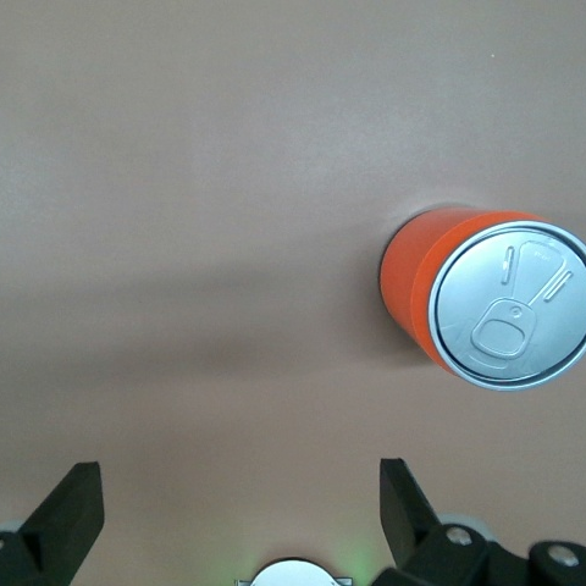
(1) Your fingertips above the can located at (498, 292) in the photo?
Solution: No.
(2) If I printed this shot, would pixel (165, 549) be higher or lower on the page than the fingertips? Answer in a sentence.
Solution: Pixel (165, 549) is lower in the shot.
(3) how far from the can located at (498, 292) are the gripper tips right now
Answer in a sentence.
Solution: Measured at the fingertips, my distance to the can located at (498, 292) is 14.3 in.
